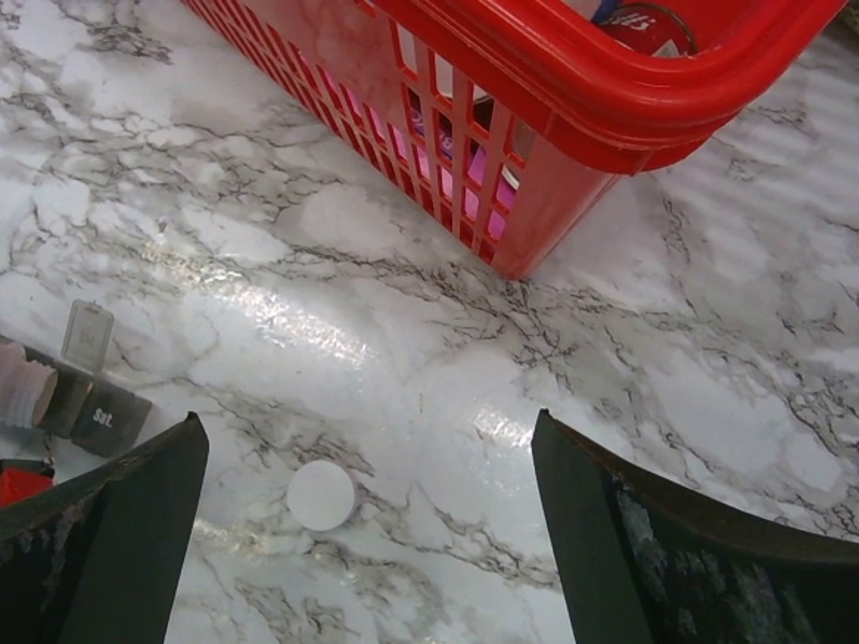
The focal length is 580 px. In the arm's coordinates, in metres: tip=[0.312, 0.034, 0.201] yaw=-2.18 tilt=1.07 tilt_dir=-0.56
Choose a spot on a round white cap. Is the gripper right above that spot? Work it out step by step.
Round white cap: pixel (320, 497)
Going straight down, the gripper lands at: (412, 454)
Gap right in the image ≈ -0.051 m
Gap up in the image ≈ -0.022 m
Image right, in the arm's axes = (cos(yaw), sin(yaw)) = (cos(-2.18), sin(-2.18)) = (-0.572, -0.820)
Image up, in the arm's axes = (-sin(yaw), cos(yaw)) = (0.820, -0.572)
Move = gap right * image right + gap up * image up = -0.051 * (-0.572, -0.820) + (-0.022) * (0.820, -0.572) = (0.011, 0.054) m
New position = tip + move = (0.312, 0.034) + (0.011, 0.054) = (0.323, 0.088) m
Length of the move = sqrt(0.011^2 + 0.054^2) = 0.055 m
Lined up (within 0.02 m)? 0.055 >= 0.02, so no
